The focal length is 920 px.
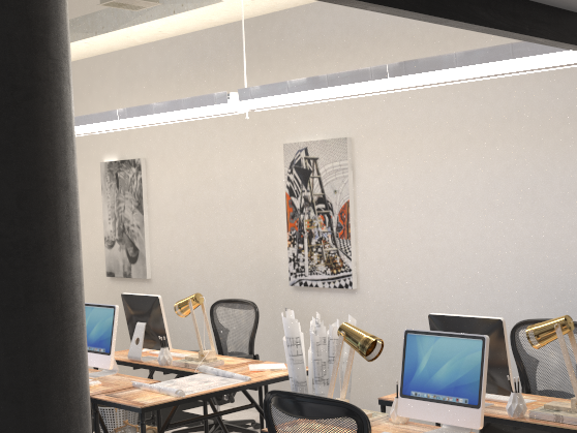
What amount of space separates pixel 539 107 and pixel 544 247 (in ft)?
3.01

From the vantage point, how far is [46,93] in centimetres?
214

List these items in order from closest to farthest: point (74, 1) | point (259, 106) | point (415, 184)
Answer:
point (259, 106) < point (415, 184) < point (74, 1)

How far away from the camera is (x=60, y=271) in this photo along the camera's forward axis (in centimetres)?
216

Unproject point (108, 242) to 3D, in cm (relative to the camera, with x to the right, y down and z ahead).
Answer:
(-184, 27, 968)

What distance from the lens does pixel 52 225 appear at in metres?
2.14

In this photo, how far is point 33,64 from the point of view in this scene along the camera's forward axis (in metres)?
2.11

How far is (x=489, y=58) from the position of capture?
4.22 m

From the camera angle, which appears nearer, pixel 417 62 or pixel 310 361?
pixel 417 62

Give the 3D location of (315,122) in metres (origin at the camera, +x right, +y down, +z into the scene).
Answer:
(0.22, -0.76, 7.44)

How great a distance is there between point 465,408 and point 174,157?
212 inches

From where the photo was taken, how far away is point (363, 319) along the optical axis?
7137mm

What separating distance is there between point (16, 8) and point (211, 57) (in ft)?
20.9

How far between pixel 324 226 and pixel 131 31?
206 cm

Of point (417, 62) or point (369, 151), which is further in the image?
point (369, 151)

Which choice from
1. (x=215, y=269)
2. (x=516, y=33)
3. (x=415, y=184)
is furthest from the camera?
(x=215, y=269)

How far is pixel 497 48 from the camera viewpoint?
4180 mm

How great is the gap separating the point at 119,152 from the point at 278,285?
2642mm

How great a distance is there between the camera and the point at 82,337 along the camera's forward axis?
7.37 feet

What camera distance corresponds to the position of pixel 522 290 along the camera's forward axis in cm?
605

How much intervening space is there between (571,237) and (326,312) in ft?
7.71

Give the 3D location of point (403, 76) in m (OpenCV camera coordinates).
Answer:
(0.59, -0.71, 4.69)

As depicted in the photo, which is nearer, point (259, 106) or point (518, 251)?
point (259, 106)
